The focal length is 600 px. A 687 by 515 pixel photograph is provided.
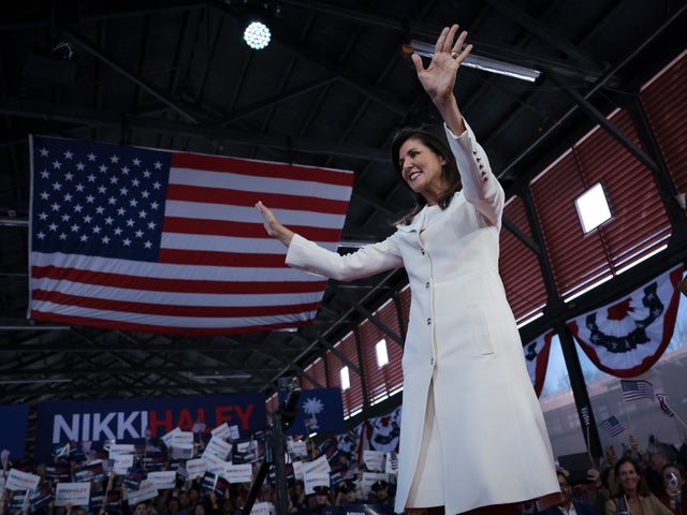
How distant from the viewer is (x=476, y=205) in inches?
51.5

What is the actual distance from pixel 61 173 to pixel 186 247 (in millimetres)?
1390

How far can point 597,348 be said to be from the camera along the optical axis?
7561 millimetres

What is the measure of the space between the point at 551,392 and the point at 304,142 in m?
5.03

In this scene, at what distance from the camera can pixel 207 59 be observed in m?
9.31

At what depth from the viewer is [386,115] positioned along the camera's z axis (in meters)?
9.28

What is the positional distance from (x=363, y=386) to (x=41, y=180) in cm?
992

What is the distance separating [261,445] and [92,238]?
3665 mm

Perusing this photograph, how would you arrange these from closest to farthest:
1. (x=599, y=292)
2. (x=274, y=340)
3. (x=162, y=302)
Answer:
1. (x=162, y=302)
2. (x=599, y=292)
3. (x=274, y=340)

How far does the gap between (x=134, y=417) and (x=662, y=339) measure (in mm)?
7323

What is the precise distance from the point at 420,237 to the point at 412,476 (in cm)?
56

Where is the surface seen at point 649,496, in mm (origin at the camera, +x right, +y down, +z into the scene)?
(2339, 1823, 4529)

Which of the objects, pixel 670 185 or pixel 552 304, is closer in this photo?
pixel 670 185

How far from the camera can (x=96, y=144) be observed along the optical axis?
6162 mm

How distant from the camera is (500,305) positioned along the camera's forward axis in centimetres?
129

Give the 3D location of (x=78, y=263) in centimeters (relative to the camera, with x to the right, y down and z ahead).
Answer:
(-263, 6, 598)

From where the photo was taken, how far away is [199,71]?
382 inches

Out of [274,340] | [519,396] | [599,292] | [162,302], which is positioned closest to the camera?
[519,396]

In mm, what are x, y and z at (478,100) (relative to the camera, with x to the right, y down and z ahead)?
(1962, -2289, 8671)

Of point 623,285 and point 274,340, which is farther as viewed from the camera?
point 274,340

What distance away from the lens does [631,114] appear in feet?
24.1

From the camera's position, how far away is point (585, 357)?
8123 millimetres

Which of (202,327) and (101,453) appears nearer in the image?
(202,327)
